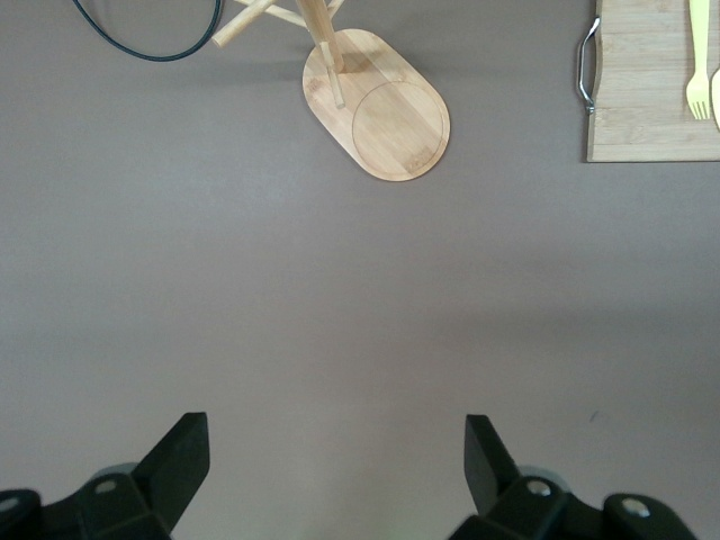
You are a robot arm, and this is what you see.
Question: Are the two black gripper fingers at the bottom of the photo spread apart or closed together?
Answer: Spread apart

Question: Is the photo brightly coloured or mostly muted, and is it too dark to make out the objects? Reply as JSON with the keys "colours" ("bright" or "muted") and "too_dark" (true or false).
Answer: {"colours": "muted", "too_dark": false}

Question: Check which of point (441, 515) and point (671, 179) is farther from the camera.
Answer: Point (441, 515).

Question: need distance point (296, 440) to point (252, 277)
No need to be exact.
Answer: About 26cm.

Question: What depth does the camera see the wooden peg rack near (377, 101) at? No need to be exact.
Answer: About 57cm.

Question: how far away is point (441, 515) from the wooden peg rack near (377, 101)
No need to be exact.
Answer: About 61cm.

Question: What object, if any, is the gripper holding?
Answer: The gripper isn't holding anything.

